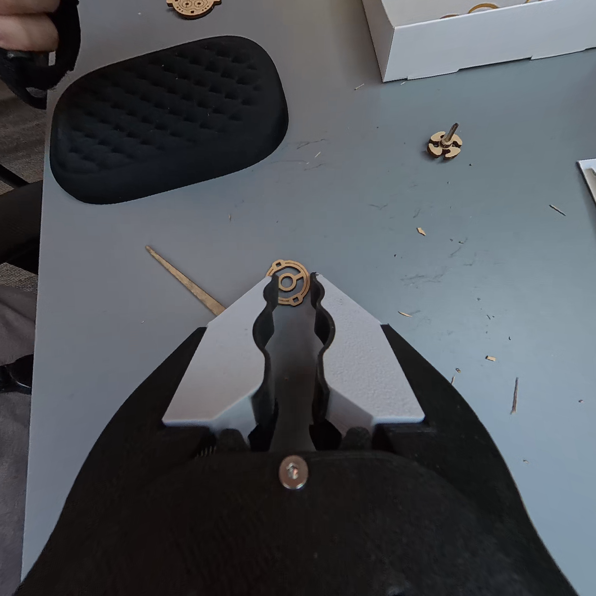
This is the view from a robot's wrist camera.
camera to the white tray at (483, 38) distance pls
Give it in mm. It's 173 mm away.
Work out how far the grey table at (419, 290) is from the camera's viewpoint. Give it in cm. I'd estimate 14.9 cm.
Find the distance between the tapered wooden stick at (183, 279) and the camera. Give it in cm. 16.2 cm from the camera.
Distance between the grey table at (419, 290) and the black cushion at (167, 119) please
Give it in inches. 8.4 in or so.
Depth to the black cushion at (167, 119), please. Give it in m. Approximately 0.183 m.
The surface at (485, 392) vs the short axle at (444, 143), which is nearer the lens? The closer one is the surface at (485, 392).
